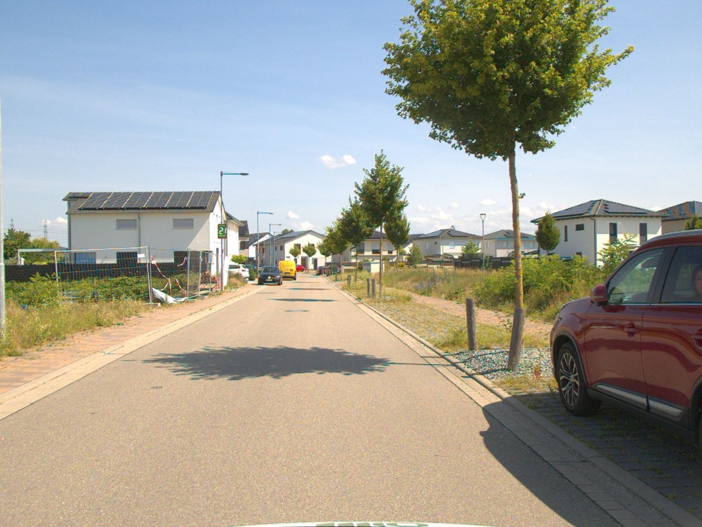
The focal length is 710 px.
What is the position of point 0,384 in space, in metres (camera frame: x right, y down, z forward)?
(-4.26, 1.40, 8.52)

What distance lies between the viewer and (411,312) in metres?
21.2

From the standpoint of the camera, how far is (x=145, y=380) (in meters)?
8.96

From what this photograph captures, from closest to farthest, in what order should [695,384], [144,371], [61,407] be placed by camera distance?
[695,384]
[61,407]
[144,371]

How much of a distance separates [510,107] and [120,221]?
51019mm

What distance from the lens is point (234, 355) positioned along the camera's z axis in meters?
11.3

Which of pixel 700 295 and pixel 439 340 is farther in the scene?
pixel 439 340

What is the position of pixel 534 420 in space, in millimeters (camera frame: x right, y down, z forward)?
(1787, 1457, 6951)

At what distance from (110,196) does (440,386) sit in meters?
55.1

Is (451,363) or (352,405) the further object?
(451,363)

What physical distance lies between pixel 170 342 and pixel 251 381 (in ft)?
15.2

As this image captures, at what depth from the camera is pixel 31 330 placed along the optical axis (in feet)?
38.6

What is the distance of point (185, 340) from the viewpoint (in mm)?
13635

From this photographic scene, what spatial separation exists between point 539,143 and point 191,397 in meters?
5.95

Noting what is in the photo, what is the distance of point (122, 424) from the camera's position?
21.6 ft

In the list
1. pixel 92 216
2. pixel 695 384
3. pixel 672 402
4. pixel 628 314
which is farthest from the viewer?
pixel 92 216

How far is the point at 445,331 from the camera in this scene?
1521cm

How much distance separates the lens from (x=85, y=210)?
5662 cm

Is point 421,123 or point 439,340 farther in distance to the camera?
point 439,340

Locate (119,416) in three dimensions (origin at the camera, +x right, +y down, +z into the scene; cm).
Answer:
(-228, 143, 694)

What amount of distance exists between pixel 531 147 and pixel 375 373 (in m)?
3.83

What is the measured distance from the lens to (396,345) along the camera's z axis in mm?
13147

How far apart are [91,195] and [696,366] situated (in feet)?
197
